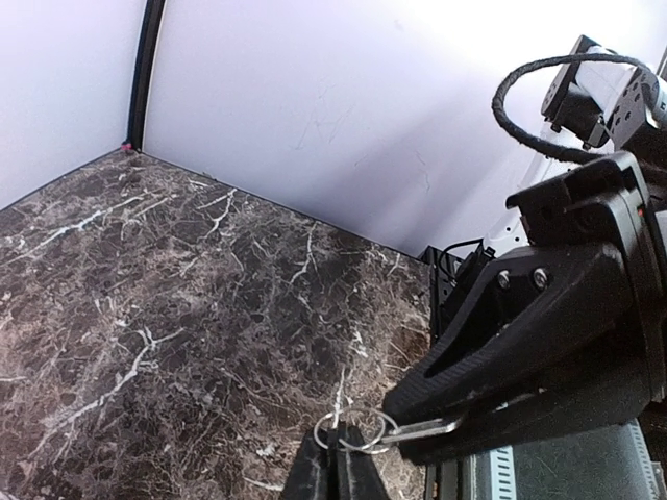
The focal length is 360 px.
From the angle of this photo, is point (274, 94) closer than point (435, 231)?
Yes

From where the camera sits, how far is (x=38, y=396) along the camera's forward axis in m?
0.251

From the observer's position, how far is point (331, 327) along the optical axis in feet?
1.535

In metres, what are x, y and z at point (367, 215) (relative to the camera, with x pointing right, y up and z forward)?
(0.088, 0.076, 0.740)

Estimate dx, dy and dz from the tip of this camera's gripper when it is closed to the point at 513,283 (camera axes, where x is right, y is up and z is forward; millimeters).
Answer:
(63, 43, 19)

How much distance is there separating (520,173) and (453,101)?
0.191m

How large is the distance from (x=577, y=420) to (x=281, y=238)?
547 millimetres

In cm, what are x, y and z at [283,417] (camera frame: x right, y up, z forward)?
(-4.2, -17.0, 34.0)

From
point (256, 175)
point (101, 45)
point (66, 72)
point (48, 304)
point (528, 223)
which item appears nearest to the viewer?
point (528, 223)

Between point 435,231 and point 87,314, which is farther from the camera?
point 435,231

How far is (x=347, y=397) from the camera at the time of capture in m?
0.384

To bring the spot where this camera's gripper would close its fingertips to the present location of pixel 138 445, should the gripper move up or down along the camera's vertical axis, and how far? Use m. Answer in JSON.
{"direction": "down", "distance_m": 0.122}

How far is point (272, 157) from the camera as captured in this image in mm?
724

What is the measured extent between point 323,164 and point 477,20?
0.412m

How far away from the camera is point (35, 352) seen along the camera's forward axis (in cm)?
28.4

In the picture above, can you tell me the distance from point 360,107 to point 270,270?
348mm

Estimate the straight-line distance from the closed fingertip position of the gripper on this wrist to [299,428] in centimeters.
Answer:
27.5

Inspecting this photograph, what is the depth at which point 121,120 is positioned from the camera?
0.689m

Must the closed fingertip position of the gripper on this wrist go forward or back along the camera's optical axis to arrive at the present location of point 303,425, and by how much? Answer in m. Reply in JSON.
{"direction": "forward", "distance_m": 0.247}

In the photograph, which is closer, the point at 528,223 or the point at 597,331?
the point at 597,331

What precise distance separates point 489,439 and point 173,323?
14.97 inches

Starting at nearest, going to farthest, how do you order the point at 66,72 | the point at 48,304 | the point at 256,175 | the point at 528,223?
the point at 528,223 < the point at 48,304 < the point at 66,72 < the point at 256,175

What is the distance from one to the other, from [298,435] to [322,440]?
28.1 cm

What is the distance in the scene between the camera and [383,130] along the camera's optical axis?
2.115ft

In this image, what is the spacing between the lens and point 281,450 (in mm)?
309

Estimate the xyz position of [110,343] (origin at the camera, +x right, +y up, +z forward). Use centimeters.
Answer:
(-23.4, -10.0, 33.5)

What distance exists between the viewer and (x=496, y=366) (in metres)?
0.083
